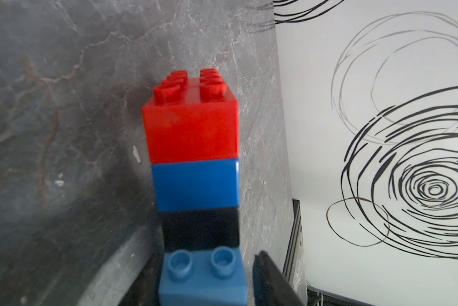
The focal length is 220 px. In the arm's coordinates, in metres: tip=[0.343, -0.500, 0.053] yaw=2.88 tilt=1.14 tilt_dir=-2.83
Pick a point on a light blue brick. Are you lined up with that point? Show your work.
Light blue brick: pixel (202, 285)
Where the gripper would land if lowered straight down: (139, 241)
Offset right in the picture ≈ -0.016 m (measured parallel to the ground, though from here the point appears right of the landing spot)
Offset up in the picture ≈ 0.000 m
Picture right, in the arm's axes = (cos(yaw), sin(yaw)) = (cos(2.88), sin(2.88)) = (-0.966, 0.259)
Picture up, in the arm's axes = (-sin(yaw), cos(yaw)) = (-0.259, -0.966)
Move = offset right × picture right + offset up × picture up = -0.016 × (-0.966, 0.259) + 0.000 × (-0.259, -0.966) = (0.015, -0.004) m
Goal = tip + move = (0.343, -0.500) + (0.015, -0.004) = (0.358, -0.504) m
Distance to move = √(0.015² + (-0.004)²) = 0.016 m
Lined up (within 0.02 m)? 0.016 < 0.02, so yes
